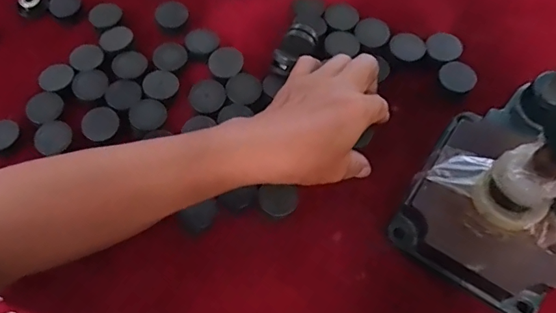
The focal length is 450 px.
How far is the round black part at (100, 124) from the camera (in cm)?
39.9
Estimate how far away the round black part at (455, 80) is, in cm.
41.0
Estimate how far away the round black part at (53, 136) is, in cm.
39.8
